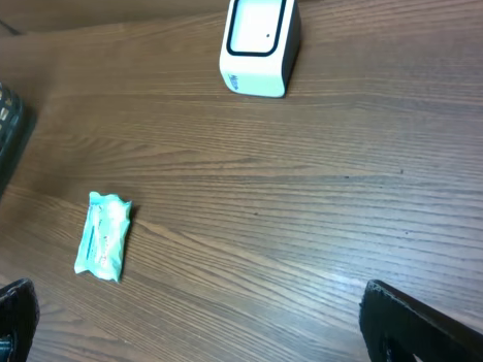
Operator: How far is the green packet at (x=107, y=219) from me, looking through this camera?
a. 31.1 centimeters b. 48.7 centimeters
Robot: b.
